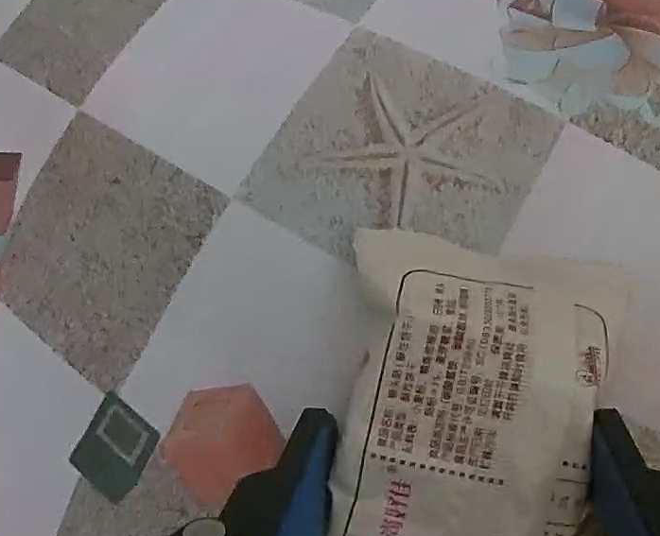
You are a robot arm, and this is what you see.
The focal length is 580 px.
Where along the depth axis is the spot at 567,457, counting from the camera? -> The depth of the spot at 567,457 is 4.1 inches.
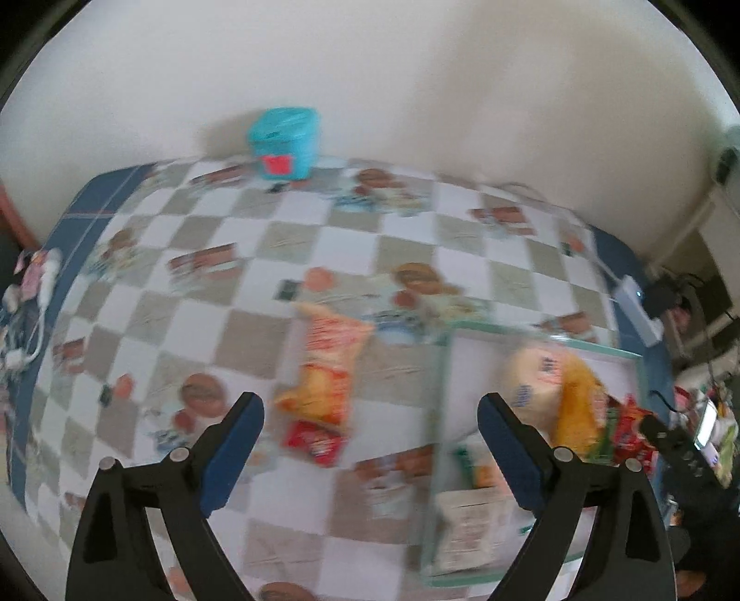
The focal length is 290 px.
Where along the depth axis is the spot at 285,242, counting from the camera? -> The depth of the spot at 285,242 is 11.8 inches.
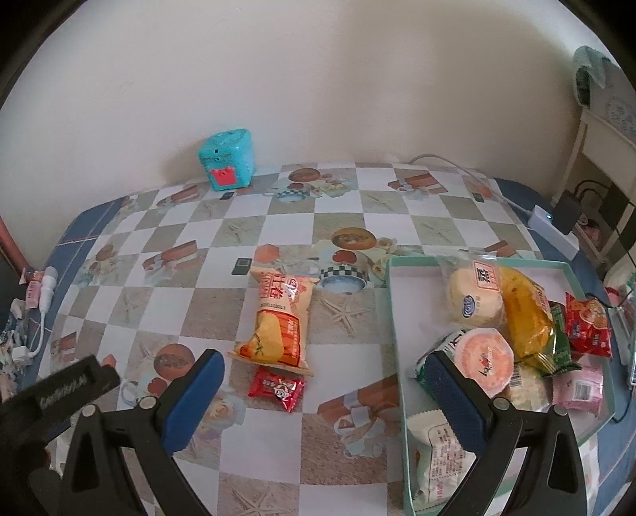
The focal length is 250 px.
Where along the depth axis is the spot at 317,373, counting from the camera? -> The depth of the spot at 317,373 is 7.6 inches.
